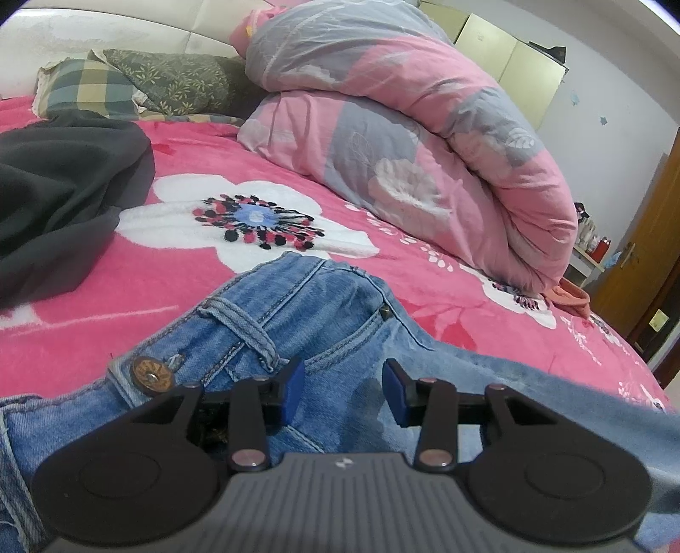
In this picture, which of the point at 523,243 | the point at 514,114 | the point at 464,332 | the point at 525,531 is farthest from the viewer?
the point at 523,243

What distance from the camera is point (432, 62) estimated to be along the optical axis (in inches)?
16.26

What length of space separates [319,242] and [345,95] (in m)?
0.33

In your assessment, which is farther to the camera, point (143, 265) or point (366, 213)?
point (366, 213)

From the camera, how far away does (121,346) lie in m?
0.13

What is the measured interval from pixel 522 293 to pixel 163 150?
0.64 meters

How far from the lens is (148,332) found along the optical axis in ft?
0.47

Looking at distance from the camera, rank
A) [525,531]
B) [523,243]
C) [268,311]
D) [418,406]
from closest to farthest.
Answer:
1. [525,531]
2. [418,406]
3. [268,311]
4. [523,243]

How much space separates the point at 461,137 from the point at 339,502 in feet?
1.70

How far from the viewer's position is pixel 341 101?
1.565ft

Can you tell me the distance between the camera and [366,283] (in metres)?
0.23

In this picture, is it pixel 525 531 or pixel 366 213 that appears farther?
pixel 366 213

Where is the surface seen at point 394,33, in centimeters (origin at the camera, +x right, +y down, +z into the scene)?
(9.6, -47.2, 43.8)

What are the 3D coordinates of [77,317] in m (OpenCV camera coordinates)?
(-0.139, 0.015, 0.122)

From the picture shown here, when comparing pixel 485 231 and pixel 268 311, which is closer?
pixel 268 311

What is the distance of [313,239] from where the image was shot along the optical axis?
0.31m

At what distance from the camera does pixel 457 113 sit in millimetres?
418

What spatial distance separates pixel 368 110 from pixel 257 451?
53.2 centimetres

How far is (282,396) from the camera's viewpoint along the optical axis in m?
0.09

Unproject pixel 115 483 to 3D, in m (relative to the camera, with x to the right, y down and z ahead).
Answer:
(-0.045, 0.038, 0.042)

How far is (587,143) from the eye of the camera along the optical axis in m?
1.61

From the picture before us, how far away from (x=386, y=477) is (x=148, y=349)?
0.11 meters

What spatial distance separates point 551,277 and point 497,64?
172.2 cm
